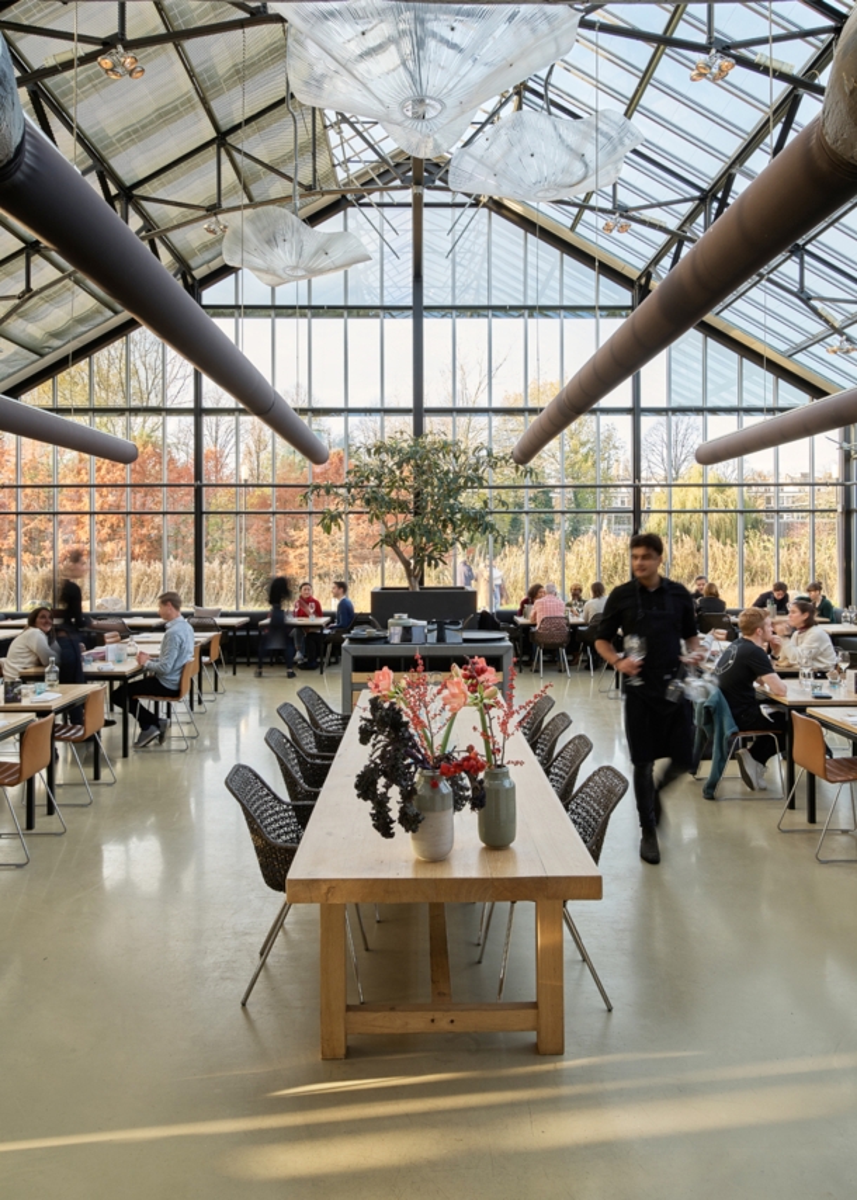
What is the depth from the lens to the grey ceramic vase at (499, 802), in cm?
306.6
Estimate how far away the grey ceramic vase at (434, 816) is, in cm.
297.3
